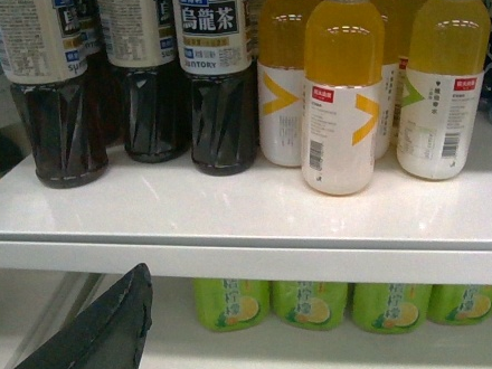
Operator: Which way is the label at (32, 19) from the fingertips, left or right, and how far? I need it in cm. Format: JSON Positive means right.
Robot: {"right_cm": -21.5}
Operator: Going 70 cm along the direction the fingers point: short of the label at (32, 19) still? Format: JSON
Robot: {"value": false}
